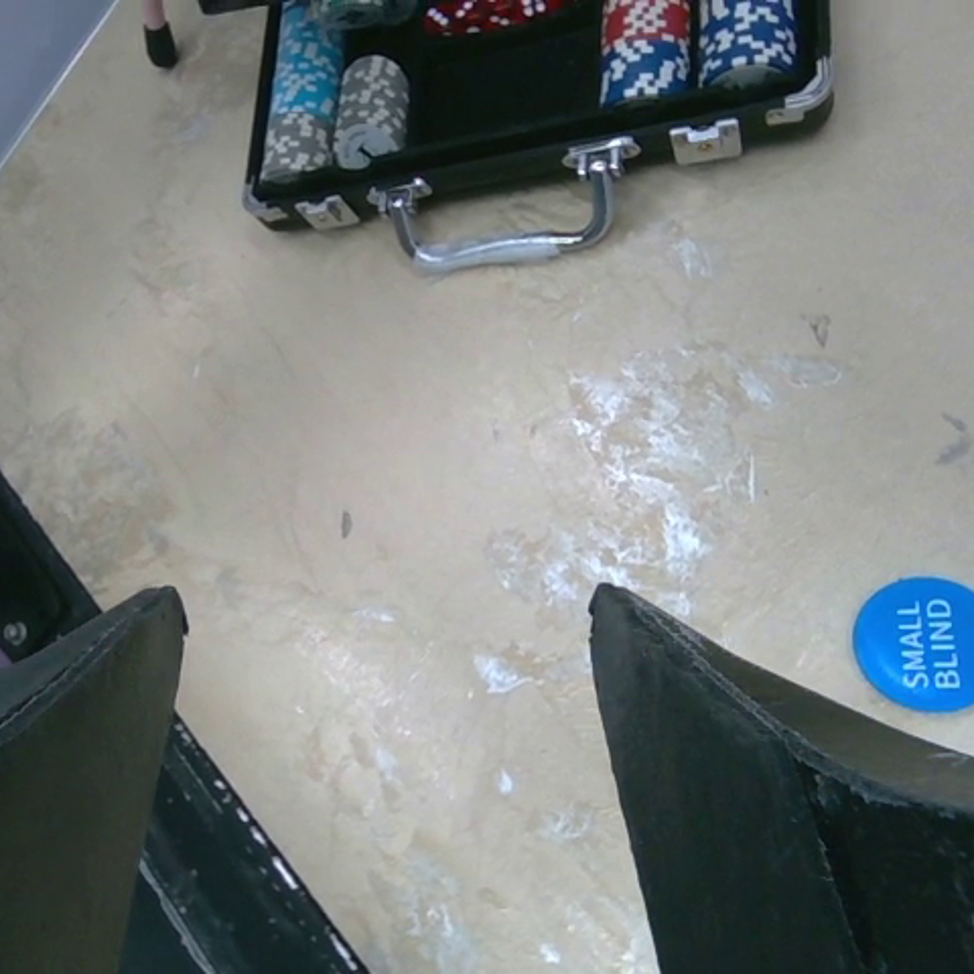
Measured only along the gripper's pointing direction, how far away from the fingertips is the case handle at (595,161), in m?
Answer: approximately 0.306 m
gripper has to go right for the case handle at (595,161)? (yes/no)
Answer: yes
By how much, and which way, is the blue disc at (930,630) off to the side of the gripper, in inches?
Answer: right 8.1 in
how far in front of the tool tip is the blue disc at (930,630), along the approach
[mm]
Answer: approximately 105 mm
